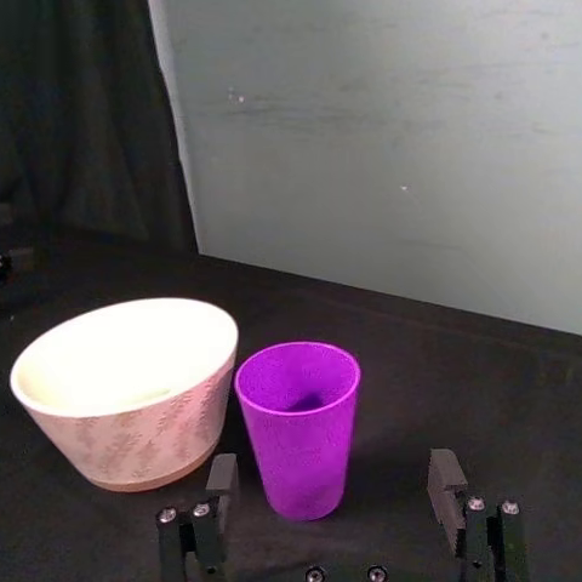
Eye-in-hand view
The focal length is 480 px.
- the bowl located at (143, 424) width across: 114mm
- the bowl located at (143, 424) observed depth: 242mm
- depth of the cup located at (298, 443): 227mm
